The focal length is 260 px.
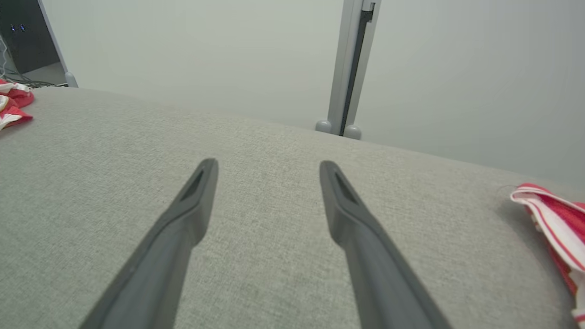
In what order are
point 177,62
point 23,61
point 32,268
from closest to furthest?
point 32,268, point 177,62, point 23,61

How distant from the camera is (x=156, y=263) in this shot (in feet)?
0.21

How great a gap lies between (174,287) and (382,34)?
558 mm

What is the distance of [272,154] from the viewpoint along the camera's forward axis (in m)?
0.30

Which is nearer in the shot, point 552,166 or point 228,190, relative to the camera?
point 228,190

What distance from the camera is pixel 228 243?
193mm

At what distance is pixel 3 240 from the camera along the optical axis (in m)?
0.18

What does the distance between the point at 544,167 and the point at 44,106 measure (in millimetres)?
936

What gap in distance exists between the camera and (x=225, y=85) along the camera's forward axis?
67.9cm

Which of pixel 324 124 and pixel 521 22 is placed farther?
pixel 324 124

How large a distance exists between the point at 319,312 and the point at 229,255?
7.0 cm

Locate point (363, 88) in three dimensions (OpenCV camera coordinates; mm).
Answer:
(155, -168, 573)

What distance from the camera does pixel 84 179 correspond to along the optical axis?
0.24 metres

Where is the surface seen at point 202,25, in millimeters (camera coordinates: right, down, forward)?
(-219, -343, 604)

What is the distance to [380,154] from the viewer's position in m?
0.32

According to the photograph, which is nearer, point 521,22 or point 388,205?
point 388,205

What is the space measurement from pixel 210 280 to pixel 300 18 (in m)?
0.53

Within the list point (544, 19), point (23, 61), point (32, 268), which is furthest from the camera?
point (23, 61)

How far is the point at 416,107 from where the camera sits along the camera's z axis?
55.8 centimetres

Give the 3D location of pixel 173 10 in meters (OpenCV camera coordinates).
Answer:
(-0.298, -0.386, 0.607)

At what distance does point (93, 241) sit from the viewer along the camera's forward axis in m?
0.18

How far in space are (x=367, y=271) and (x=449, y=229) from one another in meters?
0.19

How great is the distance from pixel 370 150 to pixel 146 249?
0.30m
